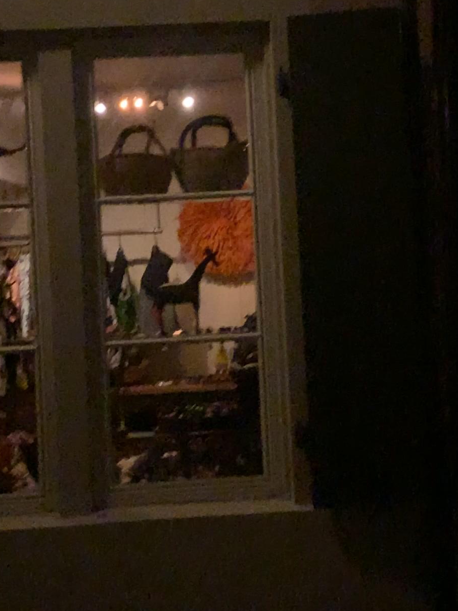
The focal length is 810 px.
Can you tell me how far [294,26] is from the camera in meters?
2.52

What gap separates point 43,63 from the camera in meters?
2.52

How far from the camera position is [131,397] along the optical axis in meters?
2.68

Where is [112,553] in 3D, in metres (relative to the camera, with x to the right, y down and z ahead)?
(-0.36, 0.77, 2.57)

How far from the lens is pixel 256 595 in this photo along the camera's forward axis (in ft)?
8.48

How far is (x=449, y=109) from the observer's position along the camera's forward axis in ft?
8.51

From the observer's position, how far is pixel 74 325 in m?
2.60

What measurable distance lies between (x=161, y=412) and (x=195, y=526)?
1.25 feet

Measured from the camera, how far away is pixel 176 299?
2681 mm

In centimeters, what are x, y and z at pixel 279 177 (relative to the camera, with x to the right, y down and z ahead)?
(16, -41, 257)

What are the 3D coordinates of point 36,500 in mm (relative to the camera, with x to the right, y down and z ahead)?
(-613, 617, 2616)

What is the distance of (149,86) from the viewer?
163 inches

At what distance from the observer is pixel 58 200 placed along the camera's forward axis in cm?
256
